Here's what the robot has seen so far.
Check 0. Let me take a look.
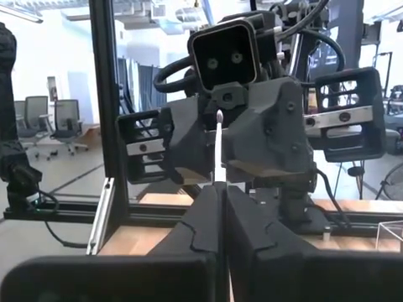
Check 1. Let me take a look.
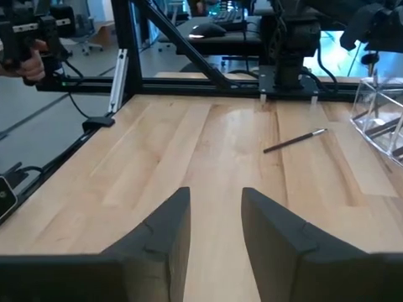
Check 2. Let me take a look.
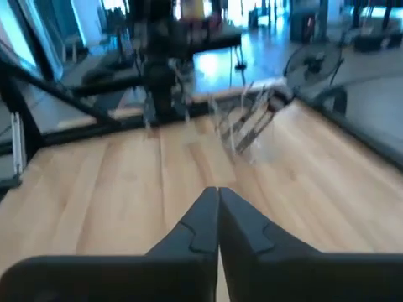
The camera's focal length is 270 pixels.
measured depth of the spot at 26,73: 2 feet
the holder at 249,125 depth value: 2 feet
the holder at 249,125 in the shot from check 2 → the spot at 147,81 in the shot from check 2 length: 1 foot
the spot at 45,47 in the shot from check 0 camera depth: 14 feet
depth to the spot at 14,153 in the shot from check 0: 2 feet
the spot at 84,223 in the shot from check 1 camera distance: 1 foot
